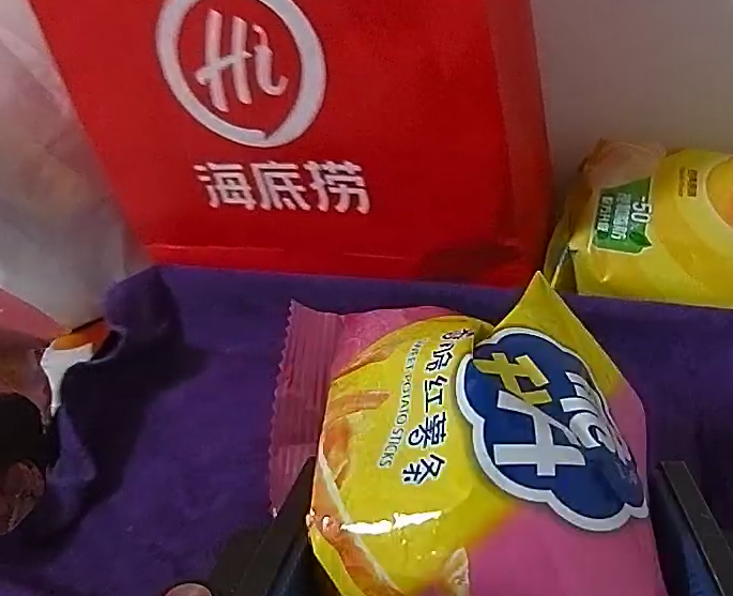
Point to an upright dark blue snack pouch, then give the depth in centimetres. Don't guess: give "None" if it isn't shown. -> None
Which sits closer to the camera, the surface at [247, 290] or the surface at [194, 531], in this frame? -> The surface at [194, 531]
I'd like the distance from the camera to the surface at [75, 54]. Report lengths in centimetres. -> 29.2 centimetres
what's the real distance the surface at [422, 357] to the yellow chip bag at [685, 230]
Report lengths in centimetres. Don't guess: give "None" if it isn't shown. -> 23.1 centimetres
